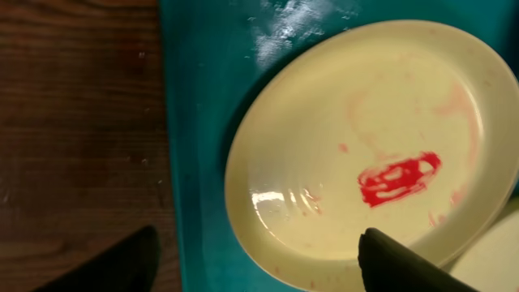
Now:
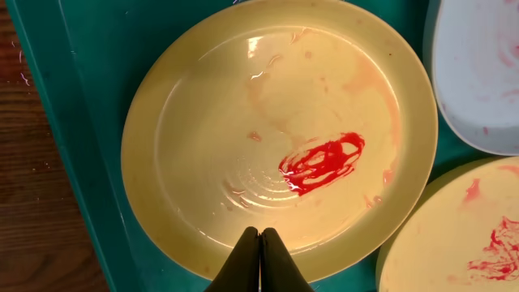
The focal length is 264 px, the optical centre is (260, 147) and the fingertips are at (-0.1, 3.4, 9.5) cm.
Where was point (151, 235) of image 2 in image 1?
[236, 232]
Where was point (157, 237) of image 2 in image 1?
[240, 234]
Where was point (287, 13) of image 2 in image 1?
[403, 37]
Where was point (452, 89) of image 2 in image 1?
out of view
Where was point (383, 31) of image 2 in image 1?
[490, 61]
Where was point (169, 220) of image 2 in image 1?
[249, 219]
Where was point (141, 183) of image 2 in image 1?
[236, 182]
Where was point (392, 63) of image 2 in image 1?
[487, 92]
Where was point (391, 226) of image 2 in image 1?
[454, 247]
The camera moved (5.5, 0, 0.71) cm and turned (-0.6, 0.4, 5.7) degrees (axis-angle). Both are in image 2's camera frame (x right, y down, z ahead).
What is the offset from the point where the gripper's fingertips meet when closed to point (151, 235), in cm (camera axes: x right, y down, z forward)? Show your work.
Same point in image 1: (236, 232)
Lens distortion: small
With the camera's turn undone = (236, 232) rotated by (0.6, -0.4, -5.7) degrees = (243, 231)
Shift in x = 243 - 151 = 92 px
Pixels from centre = 243 - 260 = -17 px
Depth = (focal length * move right - pixels from centre * move ahead) / shift = (264 * 5.5 - (-17) * 0.71) / 92 = (1452 - (-12.07)) / 92 = 1464.07 / 92 = 15.9 cm
Right of the camera = (x - centre x) * depth / focal length = (151 - 260) * 15.9 / 264 = -6.6 cm
Down from the camera = (y - centre y) * depth / focal length = (235 - 147) * 15.9 / 264 = 5.3 cm
From the fingertips = (right, down, depth) - fingertips = (-6.6, 5.3, 15.9) - (-0.1, 3.4, 9.5) = (-6.5, 1.9, 6.4) cm
Between the fingers? no
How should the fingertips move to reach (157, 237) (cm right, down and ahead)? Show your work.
Same point in image 1: (240, 234)
Lens distortion: small
With the camera's turn undone = (240, 234) rotated by (0.6, -0.4, -5.7) degrees = (247, 233)
Shift in x = 247 - 157 = 90 px
Pixels from centre = 247 - 260 = -13 px
Depth = (focal length * move right - pixels from centre * move ahead) / shift = (264 * 5.5 - (-13) * 0.71) / 90 = (1452 - (-9.23)) / 90 = 1461.23 / 90 = 16.2 cm
Right of the camera = (x - centre x) * depth / focal length = (157 - 260) * 16.2 / 264 = -6.3 cm
Down from the camera = (y - centre y) * depth / focal length = (237 - 147) * 16.2 / 264 = 5.5 cm
From the fingertips = (right, down, depth) - fingertips = (-6.3, 5.5, 16.2) - (-0.1, 3.4, 9.5) = (-6.2, 2.1, 6.7) cm
Between the fingers? no
